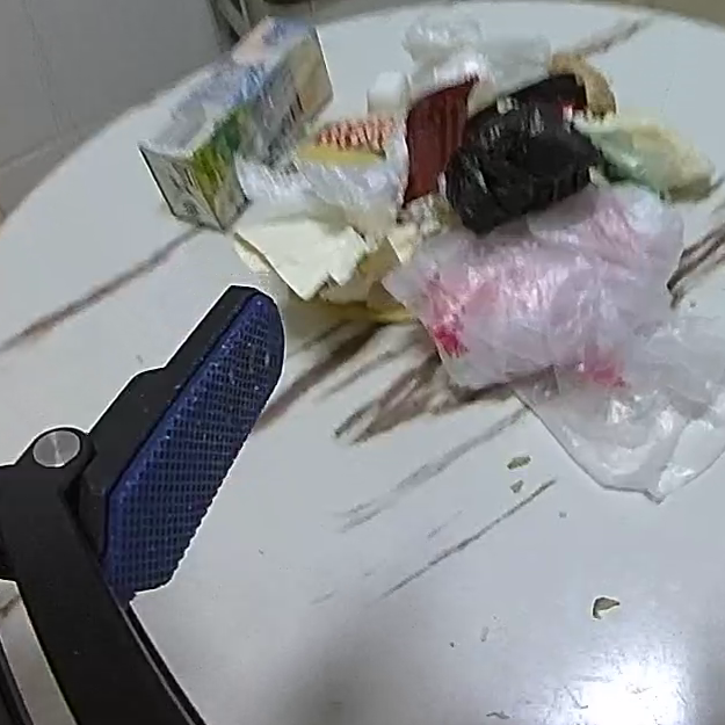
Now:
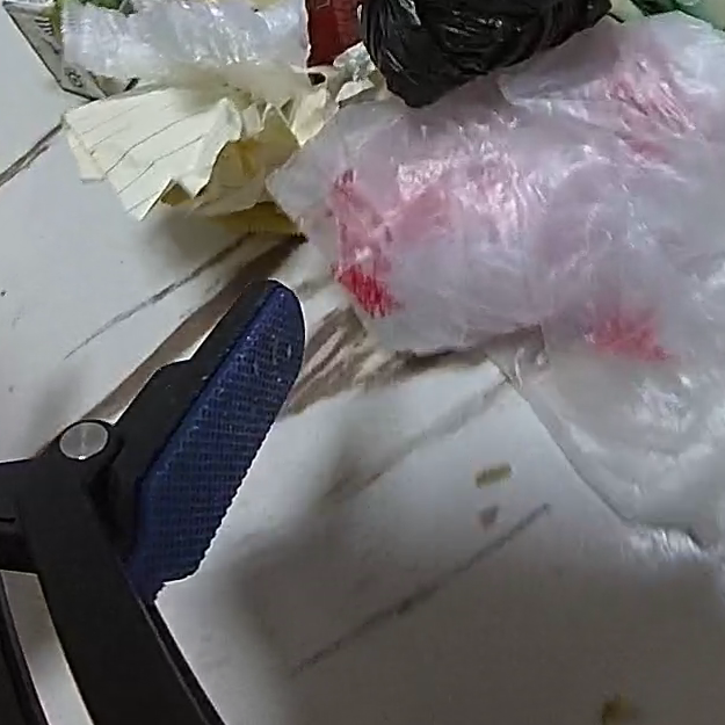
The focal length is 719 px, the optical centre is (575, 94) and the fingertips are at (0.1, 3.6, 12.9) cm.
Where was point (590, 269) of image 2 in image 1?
[580, 329]
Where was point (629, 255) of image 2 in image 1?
[602, 321]
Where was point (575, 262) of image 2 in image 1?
[571, 324]
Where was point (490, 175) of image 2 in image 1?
[521, 275]
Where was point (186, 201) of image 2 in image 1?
[331, 289]
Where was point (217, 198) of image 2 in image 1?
[343, 290]
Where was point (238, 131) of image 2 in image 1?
[367, 247]
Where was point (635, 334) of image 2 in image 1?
[605, 367]
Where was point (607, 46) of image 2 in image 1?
[589, 202]
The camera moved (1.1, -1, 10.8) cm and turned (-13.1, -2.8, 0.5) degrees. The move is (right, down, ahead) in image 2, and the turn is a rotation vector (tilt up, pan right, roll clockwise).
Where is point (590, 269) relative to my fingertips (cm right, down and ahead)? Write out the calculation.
In image 1: (580, 329)
Lens distortion: too large to triangulate
Depth by eye ≈ 14.0 cm
Right of the camera = (x − centre x) × depth ÷ focal length = (590 − 575) × 14.0 ÷ 719 = 0.3 cm
Down from the camera = (y − centre y) × depth ÷ focal length = (269 − 94) × 14.0 ÷ 719 = 3.4 cm
Offset = (right, down, depth) − fingertips = (0.3, 3.4, 14.0) − (0.1, 3.6, 12.9) = (0.2, -0.2, 1.1) cm
Between the fingers? maybe
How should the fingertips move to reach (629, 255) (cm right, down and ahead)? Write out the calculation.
In image 1: (602, 321)
Lens distortion: too large to triangulate
Depth by eye ≈ 14.1 cm
Right of the camera = (x − centre x) × depth ÷ focal length = (629 − 575) × 14.1 ÷ 719 = 1.1 cm
Down from the camera = (y − centre y) × depth ÷ focal length = (255 − 94) × 14.1 ÷ 719 = 3.2 cm
Offset = (right, down, depth) − fingertips = (1.1, 3.2, 14.1) − (0.1, 3.6, 12.9) = (1.0, -0.4, 1.2) cm
Between the fingers? maybe
